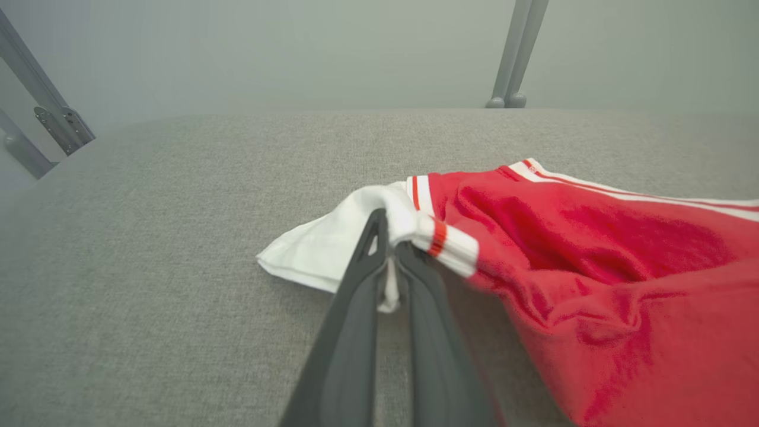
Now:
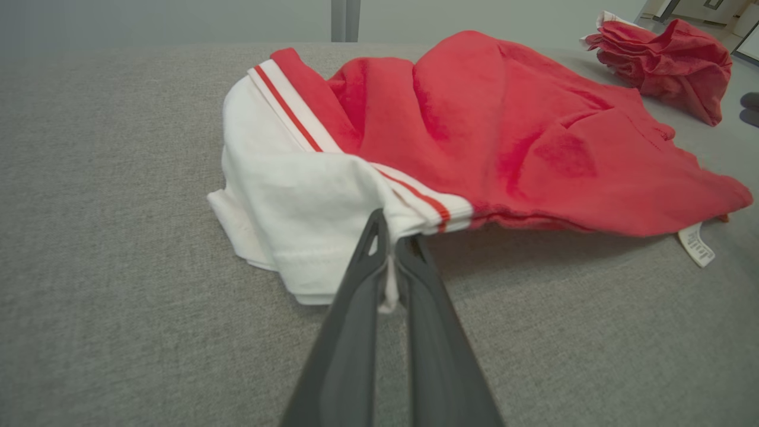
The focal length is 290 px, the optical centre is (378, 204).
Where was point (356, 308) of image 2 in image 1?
on the gripper
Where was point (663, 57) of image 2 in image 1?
out of view
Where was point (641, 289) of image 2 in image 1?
out of view
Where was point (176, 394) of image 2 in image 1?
out of view
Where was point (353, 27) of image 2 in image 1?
[520, 74]
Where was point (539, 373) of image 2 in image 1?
out of view
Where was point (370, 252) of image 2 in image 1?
on the gripper
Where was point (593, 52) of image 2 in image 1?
out of view
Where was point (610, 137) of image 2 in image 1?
out of view
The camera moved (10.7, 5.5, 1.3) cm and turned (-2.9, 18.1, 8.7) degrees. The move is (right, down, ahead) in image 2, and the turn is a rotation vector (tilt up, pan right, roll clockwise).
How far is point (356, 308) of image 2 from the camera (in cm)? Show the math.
Same point in image 1: it moves with the camera, so can't triangulate
Depth ≈ 6.6 cm
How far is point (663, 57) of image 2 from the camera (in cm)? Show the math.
Same point in image 1: out of view, so can't triangulate
Depth ≈ 30.2 cm
